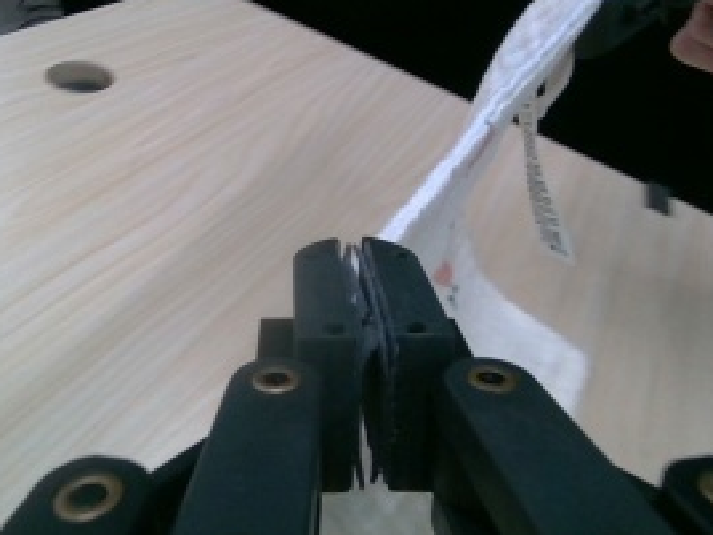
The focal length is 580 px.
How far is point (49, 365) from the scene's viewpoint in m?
0.249

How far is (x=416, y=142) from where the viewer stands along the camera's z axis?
0.480m

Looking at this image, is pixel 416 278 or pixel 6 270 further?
pixel 6 270

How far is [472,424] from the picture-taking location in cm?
6.6

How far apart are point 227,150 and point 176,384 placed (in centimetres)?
19.6

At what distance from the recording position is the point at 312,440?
6.3cm

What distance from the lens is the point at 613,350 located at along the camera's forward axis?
36.4cm

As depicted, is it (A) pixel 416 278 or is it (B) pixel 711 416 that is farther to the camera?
(B) pixel 711 416

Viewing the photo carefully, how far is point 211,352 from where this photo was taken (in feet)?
0.919

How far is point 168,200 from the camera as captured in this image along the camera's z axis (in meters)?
0.348

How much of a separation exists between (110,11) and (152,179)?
0.246 meters

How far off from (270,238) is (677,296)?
285 mm

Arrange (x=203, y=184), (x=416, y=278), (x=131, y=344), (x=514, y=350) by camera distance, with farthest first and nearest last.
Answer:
1. (x=203, y=184)
2. (x=514, y=350)
3. (x=131, y=344)
4. (x=416, y=278)

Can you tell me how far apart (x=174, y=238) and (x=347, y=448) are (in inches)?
10.64

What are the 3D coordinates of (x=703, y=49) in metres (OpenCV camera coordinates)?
(0.165, -0.105, 0.291)

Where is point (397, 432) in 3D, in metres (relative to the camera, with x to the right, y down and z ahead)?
(0.005, 0.023, 0.082)

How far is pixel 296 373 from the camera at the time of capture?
0.244 ft
